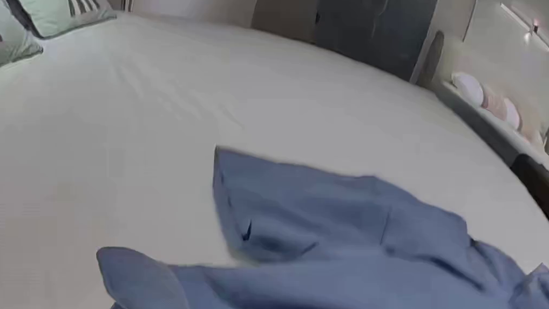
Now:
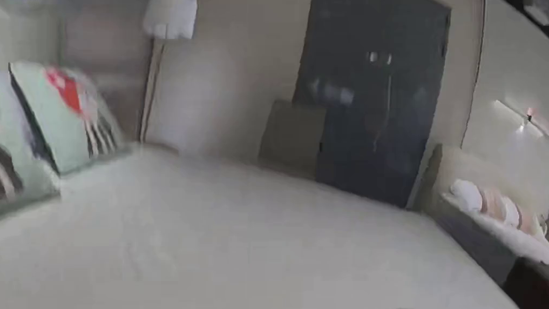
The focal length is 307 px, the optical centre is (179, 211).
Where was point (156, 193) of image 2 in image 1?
[146, 43]
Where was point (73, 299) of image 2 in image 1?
[61, 122]
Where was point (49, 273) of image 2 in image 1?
[34, 106]
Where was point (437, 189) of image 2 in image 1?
[438, 76]
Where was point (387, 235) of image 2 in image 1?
[392, 95]
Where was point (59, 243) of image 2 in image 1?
[44, 83]
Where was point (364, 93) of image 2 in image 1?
out of view
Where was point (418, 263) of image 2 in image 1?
[425, 123]
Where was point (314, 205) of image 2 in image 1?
[315, 61]
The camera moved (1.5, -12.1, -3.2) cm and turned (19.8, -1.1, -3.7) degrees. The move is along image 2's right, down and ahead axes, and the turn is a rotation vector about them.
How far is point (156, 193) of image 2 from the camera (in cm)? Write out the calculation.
Same point in image 1: (146, 43)
Lens distortion: too large to triangulate
Depth by eye ≈ 86.2 cm
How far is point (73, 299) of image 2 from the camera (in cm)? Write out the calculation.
Same point in image 1: (61, 122)
Lens distortion: too large to triangulate
Depth by eye ≈ 42.5 cm
